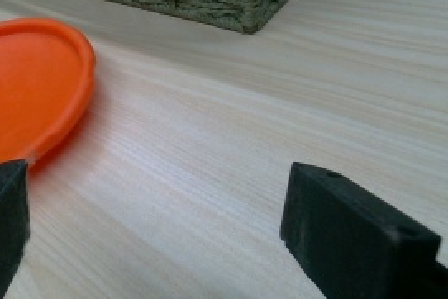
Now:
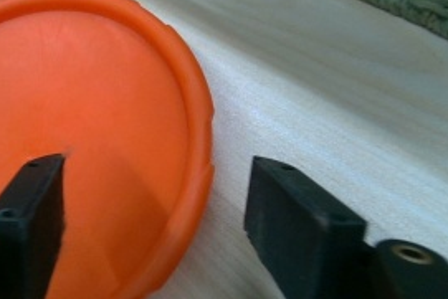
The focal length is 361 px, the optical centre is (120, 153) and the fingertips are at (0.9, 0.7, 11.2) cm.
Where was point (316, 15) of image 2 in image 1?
[160, 27]
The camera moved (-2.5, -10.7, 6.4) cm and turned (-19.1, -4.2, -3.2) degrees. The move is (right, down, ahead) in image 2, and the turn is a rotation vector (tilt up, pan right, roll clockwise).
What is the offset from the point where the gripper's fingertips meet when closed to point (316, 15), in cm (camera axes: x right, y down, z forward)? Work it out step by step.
Match in image 1: (160, 27)
Lens distortion: small
With the camera's turn undone = (160, 27) rotated by (19.1, 4.2, 3.2) degrees = (211, -131)
Parallax in y = -131 - 15 = -146 px
Pixels from centre = -131 - 153 = -284 px
Depth = (focal length * move down - pixels from centre * move ahead) / parallax = (361 * (-10.7) - (-284) * 6.4) / (-146) = (-3862.7 - (-1817.6)) / (-146) = -2045.1 / (-146) = 14.0 cm
Right of the camera = (x - centre x) * depth / focal length = (316 - 120) * 14.0 / 361 = 7.6 cm
Down from the camera = (y - centre y) * depth / focal length = (15 - 153) * 14.0 / 361 = -5.4 cm
From the fingertips = (right, down, depth) - fingertips = (7.6, -5.4, 14.0) - (0.9, 0.7, 11.2) = (6.7, -6.1, 2.8) cm
Between the fingers? no
